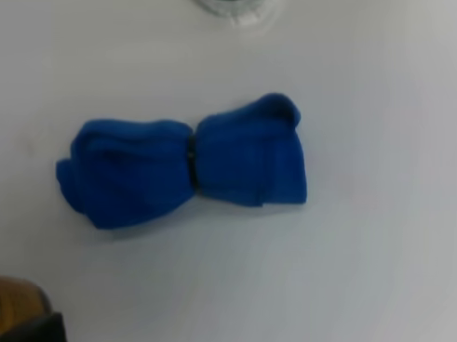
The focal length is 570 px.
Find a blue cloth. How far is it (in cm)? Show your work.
Pixel: (125, 177)
Endpoints: (58, 179), (300, 146)
Apparent span = sqrt((300 - 58)^2 + (179 - 146)^2) = 244 px
Actual span ≈ 16.0 cm
Depth = focal length * actual span / apparent span = 570 * 16.0 / 244 = 37.4 cm
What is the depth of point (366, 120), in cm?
42.8
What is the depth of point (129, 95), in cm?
42.7
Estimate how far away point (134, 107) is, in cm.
42.6
